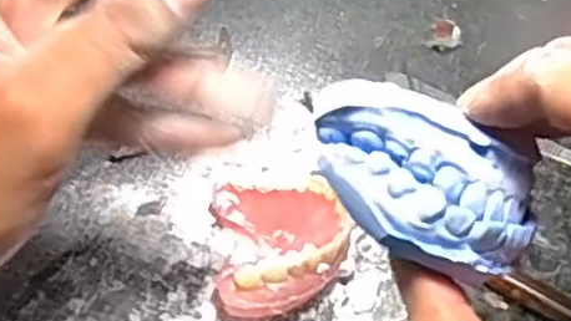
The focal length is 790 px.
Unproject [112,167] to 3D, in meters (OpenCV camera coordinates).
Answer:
(-0.076, 0.003, 0.355)

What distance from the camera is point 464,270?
19.6 cm

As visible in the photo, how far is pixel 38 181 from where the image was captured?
195 millimetres

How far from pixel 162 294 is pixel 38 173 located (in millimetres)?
130

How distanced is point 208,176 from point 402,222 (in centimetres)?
16.9

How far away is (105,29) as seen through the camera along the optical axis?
8.09 inches

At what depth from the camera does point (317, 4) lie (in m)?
0.440

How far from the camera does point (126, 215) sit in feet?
1.110

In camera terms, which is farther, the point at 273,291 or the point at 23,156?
the point at 273,291

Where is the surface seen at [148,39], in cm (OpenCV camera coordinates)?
(-3.7, -3.3, 21.2)

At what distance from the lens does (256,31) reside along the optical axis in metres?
0.421

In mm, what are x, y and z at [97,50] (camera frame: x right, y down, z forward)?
(-48, -28, 202)

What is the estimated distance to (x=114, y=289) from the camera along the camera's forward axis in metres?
0.315

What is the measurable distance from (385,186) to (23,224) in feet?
0.301

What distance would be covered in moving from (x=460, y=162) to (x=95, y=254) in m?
0.182

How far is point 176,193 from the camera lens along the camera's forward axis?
346mm

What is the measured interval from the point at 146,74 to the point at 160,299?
10.9 cm

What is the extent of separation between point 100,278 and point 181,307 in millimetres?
35

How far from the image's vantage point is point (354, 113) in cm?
20.6
